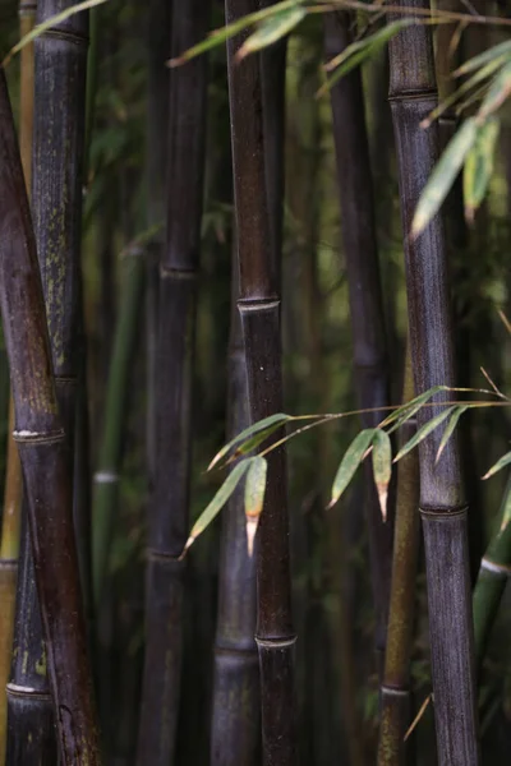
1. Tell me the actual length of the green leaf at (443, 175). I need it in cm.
Roughly 8.0 centimetres at its longest.
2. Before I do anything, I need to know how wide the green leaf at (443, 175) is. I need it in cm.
Just about 1.4 centimetres.
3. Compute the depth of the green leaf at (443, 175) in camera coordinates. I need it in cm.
Around 96.6 centimetres.
